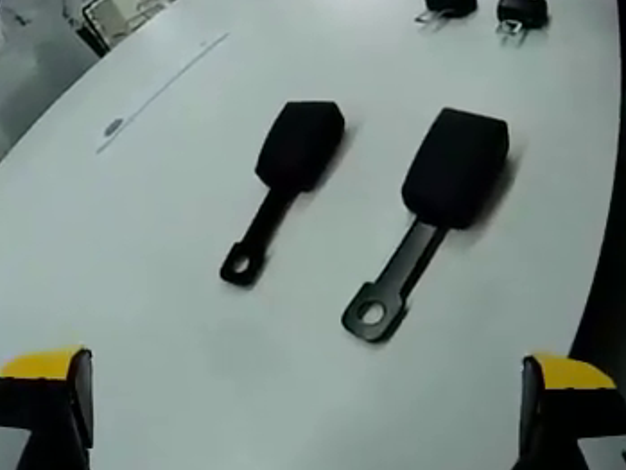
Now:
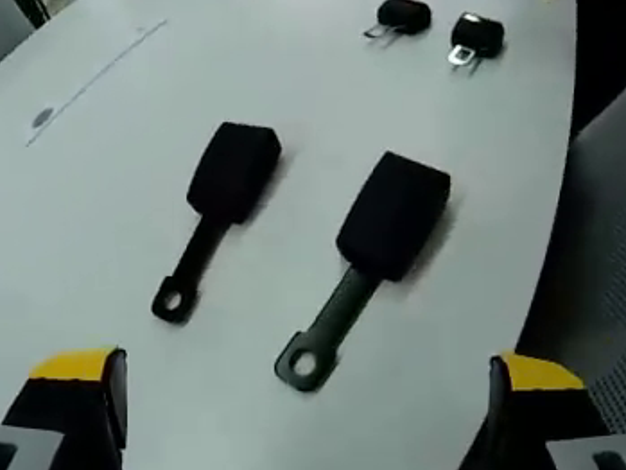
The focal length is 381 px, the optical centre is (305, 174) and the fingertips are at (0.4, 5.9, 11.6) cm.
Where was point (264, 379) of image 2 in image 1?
[333, 333]
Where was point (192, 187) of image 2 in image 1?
[260, 161]
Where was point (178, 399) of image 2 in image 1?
[244, 359]
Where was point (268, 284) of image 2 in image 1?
[335, 242]
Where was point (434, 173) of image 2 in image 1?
[492, 121]
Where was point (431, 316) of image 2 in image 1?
[501, 261]
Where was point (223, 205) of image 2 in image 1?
[289, 172]
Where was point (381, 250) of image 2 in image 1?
[445, 195]
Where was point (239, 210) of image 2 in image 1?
[307, 180]
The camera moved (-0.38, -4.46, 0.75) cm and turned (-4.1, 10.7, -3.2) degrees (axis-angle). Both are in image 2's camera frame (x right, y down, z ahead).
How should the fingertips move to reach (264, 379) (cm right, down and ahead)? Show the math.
Same point in image 1: (333, 333)
Lens distortion: too large to triangulate
Depth ~ 20.1 cm
Right of the camera ~ -2.4 cm
Down from the camera ~ 12.1 cm
Offset = (right, down, depth) - fingertips = (-2.4, 12.1, 20.1) - (0.4, 5.9, 11.6) = (-2.8, 6.2, 8.5) cm
If I closed now, would that point be between the fingertips? no
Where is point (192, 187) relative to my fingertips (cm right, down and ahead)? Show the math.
Same point in image 1: (260, 161)
Lens distortion: small
With the camera's turn undone = (260, 161) rotated by (4.1, -10.7, 3.2) degrees = (187, 128)
Disparity in y = 128 - 187 = -59 px
Pixels from centre = 128 - 174 = -46 px
Depth = (focal length * move down - pixels from centre * move ahead) / disparity = (381 * (-4.46) - (-46) * 0.75) / (-59) = (-1699.26 - (-34.5)) / (-59) = -1664.76 / (-59) = 28.2 cm
Right of the camera ~ -8.6 cm
Down from the camera ~ 1.0 cm
Offset = (right, down, depth) - fingertips = (-8.6, 1.0, 28.2) - (0.4, 5.9, 11.6) = (-9.0, -4.9, 16.6) cm
If I closed now, would that point be between the fingertips? no
